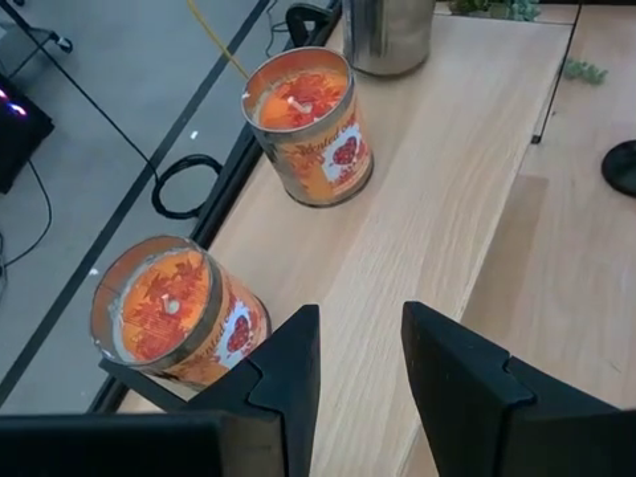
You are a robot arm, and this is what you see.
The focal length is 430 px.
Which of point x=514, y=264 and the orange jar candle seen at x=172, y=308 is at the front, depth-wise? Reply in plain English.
The nearer one is the orange jar candle seen at x=172, y=308.
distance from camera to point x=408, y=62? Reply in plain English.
35.7 cm, roughly.
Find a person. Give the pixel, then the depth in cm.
The camera can't see the person from here.
